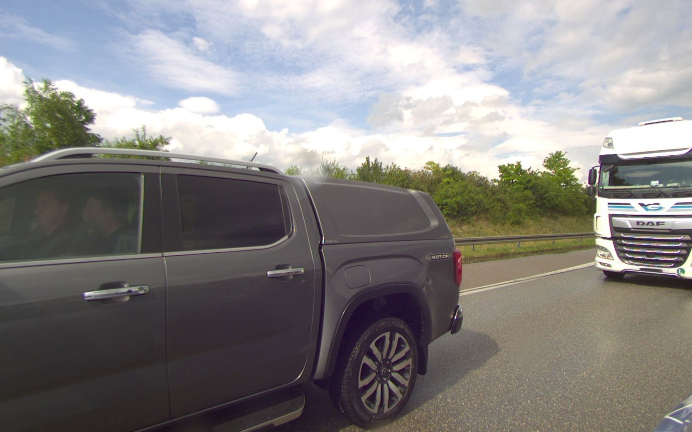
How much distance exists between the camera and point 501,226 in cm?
2997

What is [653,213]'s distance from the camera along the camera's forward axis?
30.4 feet

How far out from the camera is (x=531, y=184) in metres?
37.3

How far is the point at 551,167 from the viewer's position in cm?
4559

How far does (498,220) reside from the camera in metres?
31.1

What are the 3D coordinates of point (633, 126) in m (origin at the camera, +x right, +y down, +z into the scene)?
(7.05, -2.12, 9.78)

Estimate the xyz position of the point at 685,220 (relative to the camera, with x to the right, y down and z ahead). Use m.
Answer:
(7.44, 0.10, 8.70)

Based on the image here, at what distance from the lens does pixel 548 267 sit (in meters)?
12.6

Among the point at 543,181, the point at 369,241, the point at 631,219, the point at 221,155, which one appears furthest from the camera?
the point at 543,181

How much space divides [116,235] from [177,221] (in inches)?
12.7

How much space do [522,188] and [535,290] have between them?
31023mm

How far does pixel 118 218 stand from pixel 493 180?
112ft

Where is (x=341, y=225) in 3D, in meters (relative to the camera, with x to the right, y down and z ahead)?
(-0.03, 0.07, 2.87)

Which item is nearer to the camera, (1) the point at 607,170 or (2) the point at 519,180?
(1) the point at 607,170

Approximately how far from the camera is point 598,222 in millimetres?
9981

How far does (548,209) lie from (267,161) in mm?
41885

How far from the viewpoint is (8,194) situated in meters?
1.79

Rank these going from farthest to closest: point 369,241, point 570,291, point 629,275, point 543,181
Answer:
1. point 543,181
2. point 629,275
3. point 570,291
4. point 369,241

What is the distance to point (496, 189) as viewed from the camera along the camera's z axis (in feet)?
108

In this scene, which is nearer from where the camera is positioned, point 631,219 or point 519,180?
point 631,219

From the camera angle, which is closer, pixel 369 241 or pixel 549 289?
pixel 369 241

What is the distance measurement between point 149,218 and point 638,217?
1071 centimetres

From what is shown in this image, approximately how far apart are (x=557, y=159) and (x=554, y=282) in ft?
136
